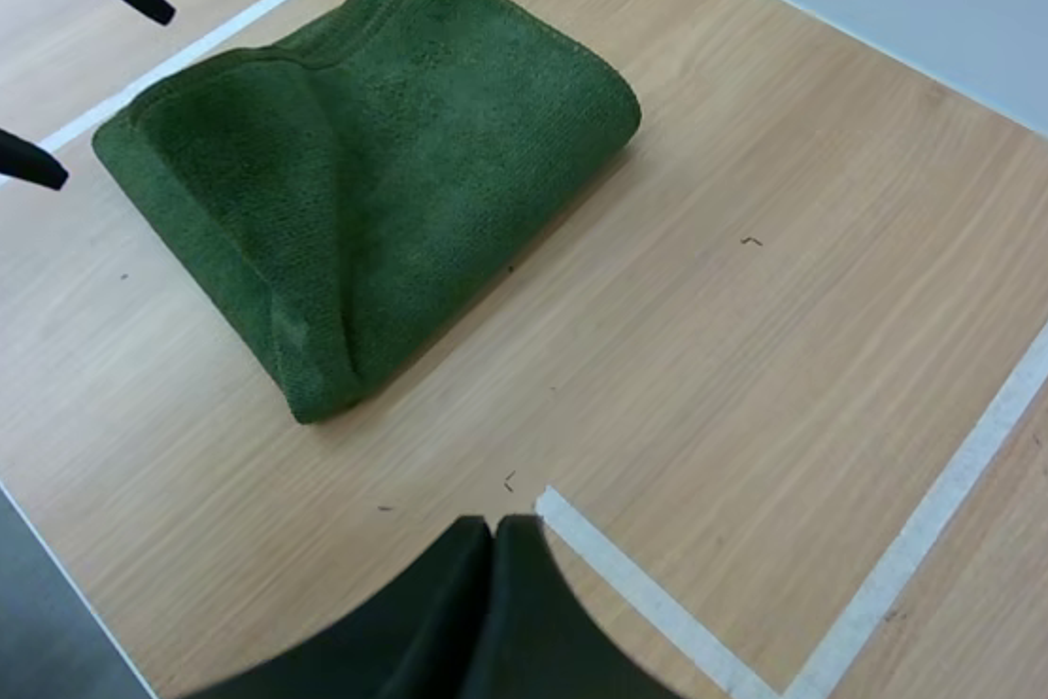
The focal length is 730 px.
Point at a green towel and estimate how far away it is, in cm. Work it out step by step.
Pixel: (350, 172)
Edges: (202, 284), (544, 25)
Size in the image = √((544 - 202)² + (284 - 25)²) = 429 px
Actual size ≈ 19.6 cm
Distance = focal length × actual size / size in the image = 730 × 19.6 / 429 = 33.4 cm
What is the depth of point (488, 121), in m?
0.327
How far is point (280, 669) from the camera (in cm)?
6.4
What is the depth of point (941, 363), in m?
0.307
